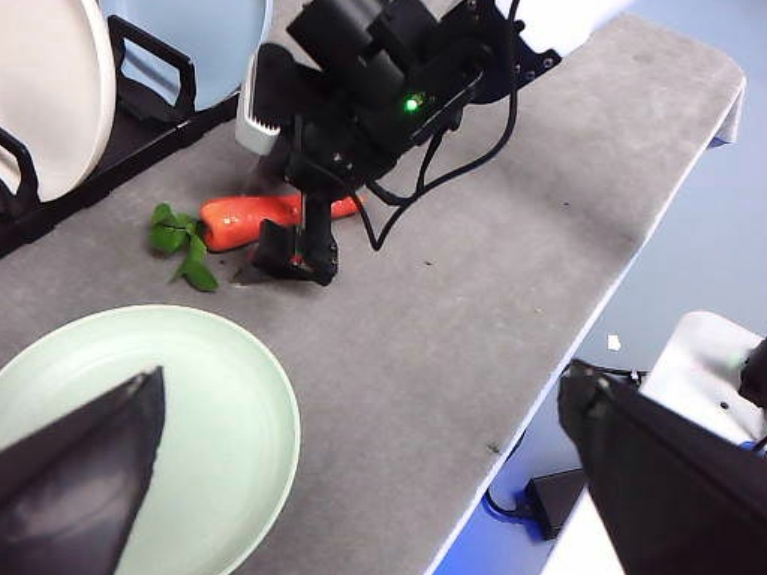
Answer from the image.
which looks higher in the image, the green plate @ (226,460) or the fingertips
the fingertips
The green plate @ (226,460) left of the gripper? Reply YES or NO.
YES
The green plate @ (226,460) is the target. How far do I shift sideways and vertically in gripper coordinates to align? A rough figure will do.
9 centimeters left; 20 centimeters down
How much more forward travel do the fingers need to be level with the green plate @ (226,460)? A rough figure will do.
24 centimeters
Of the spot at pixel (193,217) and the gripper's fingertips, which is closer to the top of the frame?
the spot at pixel (193,217)
